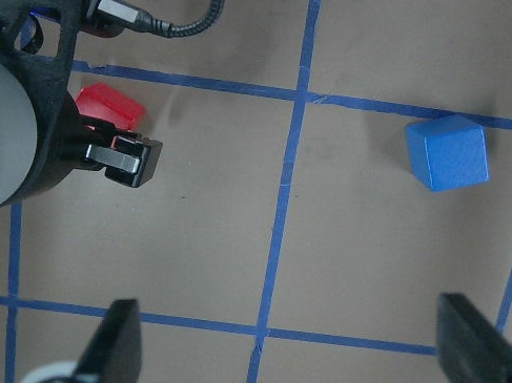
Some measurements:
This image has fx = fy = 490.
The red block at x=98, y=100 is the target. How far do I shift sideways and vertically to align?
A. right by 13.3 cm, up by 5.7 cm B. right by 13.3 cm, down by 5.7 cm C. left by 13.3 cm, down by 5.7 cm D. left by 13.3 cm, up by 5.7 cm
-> D. left by 13.3 cm, up by 5.7 cm
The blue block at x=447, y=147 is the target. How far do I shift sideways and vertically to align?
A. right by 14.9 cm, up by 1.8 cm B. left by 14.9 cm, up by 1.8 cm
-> A. right by 14.9 cm, up by 1.8 cm
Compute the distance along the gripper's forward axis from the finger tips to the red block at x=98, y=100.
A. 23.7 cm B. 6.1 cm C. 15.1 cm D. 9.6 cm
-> A. 23.7 cm
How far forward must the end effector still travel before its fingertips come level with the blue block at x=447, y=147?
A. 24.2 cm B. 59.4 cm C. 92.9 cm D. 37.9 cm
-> A. 24.2 cm
